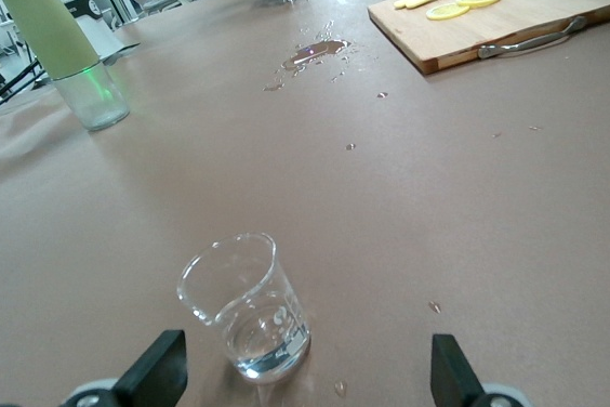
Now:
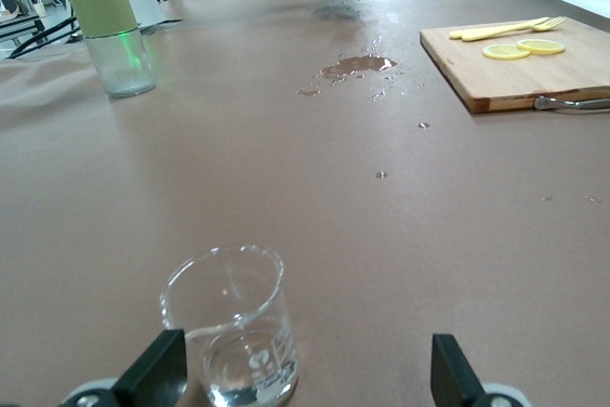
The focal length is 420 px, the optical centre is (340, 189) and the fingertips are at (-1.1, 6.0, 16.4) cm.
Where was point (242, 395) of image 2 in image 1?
[266, 361]
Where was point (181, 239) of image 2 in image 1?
[184, 241]
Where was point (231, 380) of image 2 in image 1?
[254, 351]
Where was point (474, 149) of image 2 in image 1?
[429, 107]
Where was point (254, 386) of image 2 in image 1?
[275, 352]
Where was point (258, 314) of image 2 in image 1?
[260, 288]
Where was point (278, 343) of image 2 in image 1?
[288, 311]
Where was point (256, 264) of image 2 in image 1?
[252, 244]
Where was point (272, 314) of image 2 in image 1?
[275, 287]
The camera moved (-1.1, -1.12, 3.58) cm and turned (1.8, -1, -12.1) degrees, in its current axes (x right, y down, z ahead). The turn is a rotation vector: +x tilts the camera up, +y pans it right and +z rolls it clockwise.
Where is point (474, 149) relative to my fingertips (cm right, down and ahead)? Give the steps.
Same point in image 1: (429, 107)
Lens distortion: small
With the camera's turn undone = (429, 107) rotated by (-1.8, 1, 12.1) degrees = (450, 141)
Disparity in x = 450 - 474 = -24 px
Pixels from centre = 450 - 340 = 110 px
Depth = (focal length * move right - pixels from centre * move ahead) / disparity = (420 * (-1.1) - 110 * 3.58) / (-24) = (-462 - 393.8) / (-24) = -855.8 / (-24) = 35.7 cm
Right of the camera = (x - centre x) * depth / focal length = (474 - 340) * 35.7 / 420 = 11.4 cm
Down from the camera = (y - centre y) * depth / focal length = (149 - 189) * 35.7 / 420 = -3.4 cm
From the fingertips = (right, down, depth) - fingertips = (11.4, -3.4, 35.7) - (-1.1, 6.0, 16.4) = (12.5, -9.4, 19.3) cm
Between the fingers? no
